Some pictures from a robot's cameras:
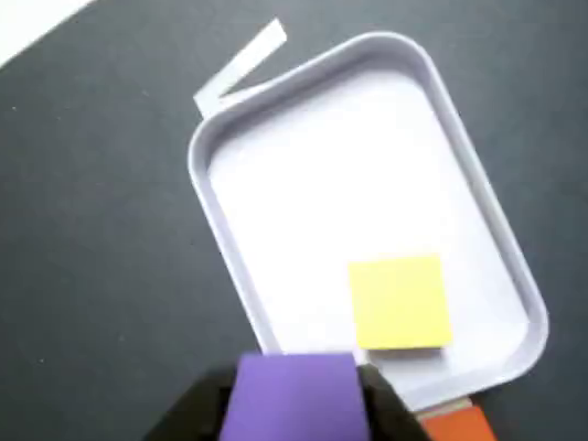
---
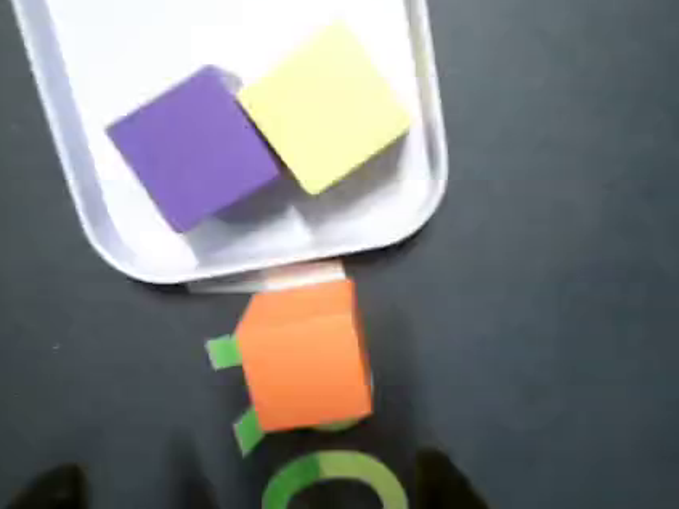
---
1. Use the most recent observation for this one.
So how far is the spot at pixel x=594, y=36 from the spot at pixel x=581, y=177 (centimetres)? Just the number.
4.9
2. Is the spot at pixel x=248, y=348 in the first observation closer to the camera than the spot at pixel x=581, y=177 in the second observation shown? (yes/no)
No.
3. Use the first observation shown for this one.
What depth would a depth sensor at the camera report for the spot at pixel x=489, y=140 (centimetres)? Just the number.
20.0
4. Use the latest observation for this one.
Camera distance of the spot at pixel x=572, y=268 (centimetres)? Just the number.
20.8
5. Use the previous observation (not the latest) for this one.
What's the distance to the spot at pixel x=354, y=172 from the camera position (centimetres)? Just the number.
21.3
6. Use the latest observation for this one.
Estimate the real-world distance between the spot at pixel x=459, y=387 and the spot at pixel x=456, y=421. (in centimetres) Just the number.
1.4
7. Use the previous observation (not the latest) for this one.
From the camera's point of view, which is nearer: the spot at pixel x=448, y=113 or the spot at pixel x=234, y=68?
spot at pixel x=448, y=113
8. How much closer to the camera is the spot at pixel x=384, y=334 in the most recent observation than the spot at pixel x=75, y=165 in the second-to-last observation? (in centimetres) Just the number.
3.6
